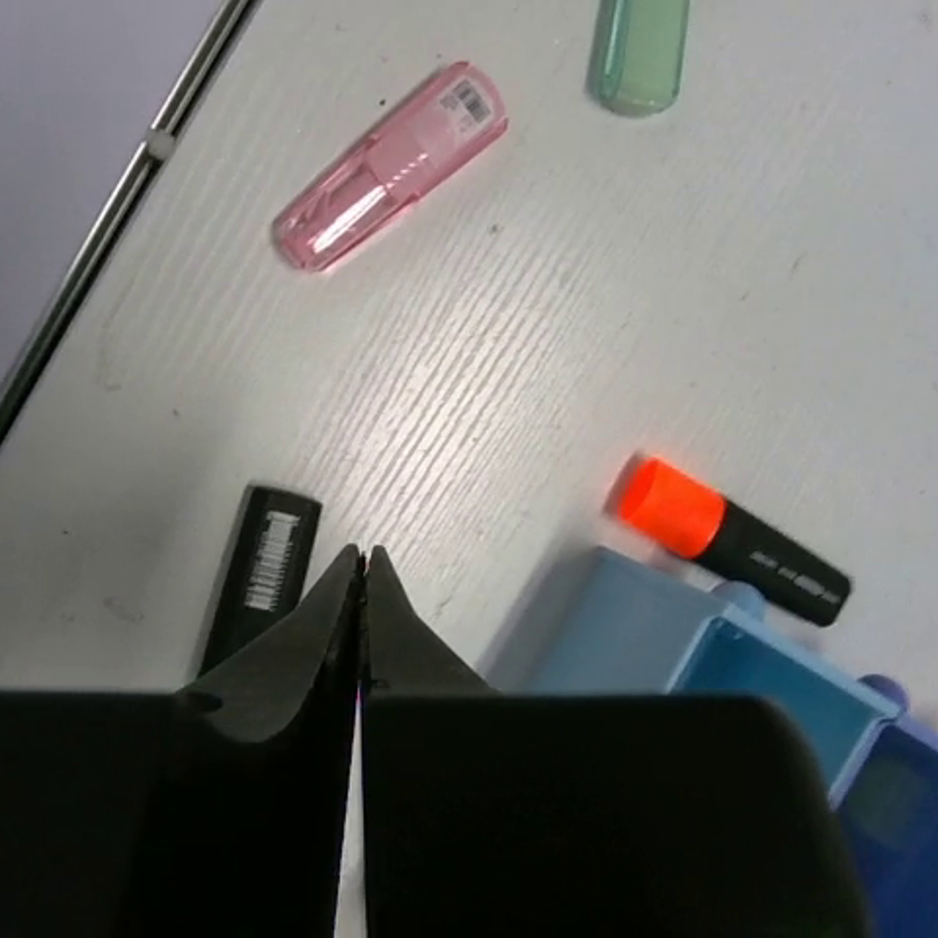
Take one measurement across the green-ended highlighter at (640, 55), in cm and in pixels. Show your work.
Physical span ≈ 3.0 cm
Endpoints: (594, 51), (681, 60)
Span in pixels = √((681 − 594)² + (60 − 51)²) = 87 px
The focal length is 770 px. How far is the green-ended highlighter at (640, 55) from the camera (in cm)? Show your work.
Distance = focal length × physical span ÷ span in pixels = 770 × 3.0 ÷ 87 = 26.6 cm
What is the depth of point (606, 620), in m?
0.263
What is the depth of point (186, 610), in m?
0.259
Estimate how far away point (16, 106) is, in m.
0.226
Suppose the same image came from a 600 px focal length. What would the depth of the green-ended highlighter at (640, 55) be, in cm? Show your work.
Distance = focal length × physical span ÷ span in pixels = 600 × 3.0 ÷ 87 = 20.7 cm
